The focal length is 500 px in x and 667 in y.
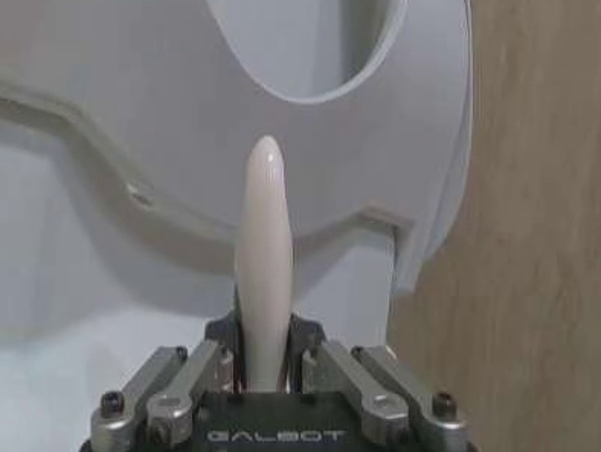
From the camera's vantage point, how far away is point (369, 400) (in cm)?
13.2

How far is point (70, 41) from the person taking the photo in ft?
0.697

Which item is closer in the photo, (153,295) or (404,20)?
(153,295)

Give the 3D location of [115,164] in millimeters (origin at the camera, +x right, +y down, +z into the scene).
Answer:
(-96, -24, 246)

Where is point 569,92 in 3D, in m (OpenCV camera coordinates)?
(0.322, -0.123, 0.629)

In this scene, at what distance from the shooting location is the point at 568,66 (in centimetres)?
63.4

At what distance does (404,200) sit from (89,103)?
237 mm

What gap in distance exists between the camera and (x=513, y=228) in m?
0.658

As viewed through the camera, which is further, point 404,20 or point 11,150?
point 404,20

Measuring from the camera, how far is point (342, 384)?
0.150 meters

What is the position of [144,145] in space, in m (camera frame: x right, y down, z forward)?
(-0.081, -0.031, 0.248)

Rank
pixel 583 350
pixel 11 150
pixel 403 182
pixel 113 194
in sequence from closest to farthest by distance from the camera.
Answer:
pixel 11 150 → pixel 113 194 → pixel 403 182 → pixel 583 350

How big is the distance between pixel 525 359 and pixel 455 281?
11.2cm

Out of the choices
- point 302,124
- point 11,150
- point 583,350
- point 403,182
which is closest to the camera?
point 11,150

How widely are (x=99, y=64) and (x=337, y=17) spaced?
0.748ft

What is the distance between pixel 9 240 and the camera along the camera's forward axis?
217mm

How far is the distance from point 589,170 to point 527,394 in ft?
0.684

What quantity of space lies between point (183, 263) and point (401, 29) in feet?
0.621

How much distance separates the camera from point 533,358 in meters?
0.624

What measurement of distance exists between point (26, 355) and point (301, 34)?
25.6 centimetres

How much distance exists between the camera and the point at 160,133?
251mm

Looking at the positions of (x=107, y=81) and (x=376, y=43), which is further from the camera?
(x=376, y=43)

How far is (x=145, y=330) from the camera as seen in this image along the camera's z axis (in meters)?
0.278
